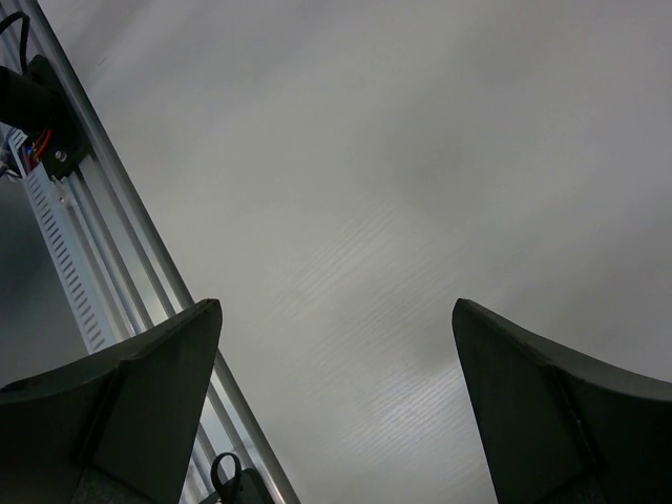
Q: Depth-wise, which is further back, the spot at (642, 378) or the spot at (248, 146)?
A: the spot at (248, 146)
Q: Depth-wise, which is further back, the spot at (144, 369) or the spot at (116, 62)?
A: the spot at (116, 62)
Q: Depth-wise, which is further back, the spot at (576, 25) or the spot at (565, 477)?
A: the spot at (576, 25)
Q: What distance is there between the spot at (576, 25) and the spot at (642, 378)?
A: ~31.9 cm
